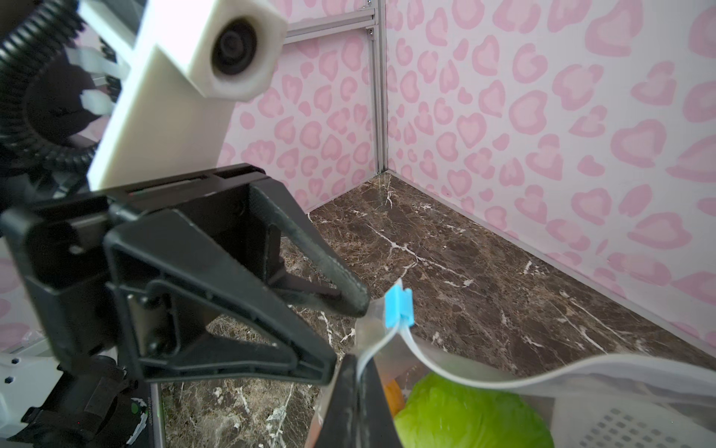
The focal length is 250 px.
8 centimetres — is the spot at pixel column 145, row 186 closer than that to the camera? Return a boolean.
false
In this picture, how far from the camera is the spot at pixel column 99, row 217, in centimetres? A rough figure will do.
9 centimetres
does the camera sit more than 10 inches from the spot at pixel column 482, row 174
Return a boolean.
true
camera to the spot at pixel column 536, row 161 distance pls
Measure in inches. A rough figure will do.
19 inches
